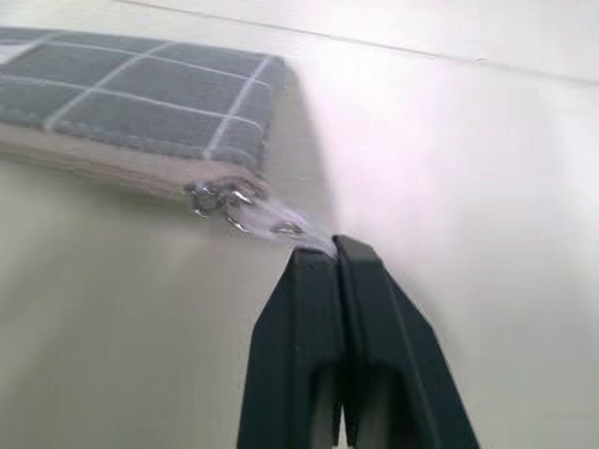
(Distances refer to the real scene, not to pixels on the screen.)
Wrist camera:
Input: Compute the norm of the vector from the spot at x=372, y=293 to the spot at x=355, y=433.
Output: ~0.025 m
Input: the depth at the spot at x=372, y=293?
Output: ~0.067 m
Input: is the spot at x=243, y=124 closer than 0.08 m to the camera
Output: no
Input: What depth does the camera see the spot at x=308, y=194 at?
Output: ~0.151 m
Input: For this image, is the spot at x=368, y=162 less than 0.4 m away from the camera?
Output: yes
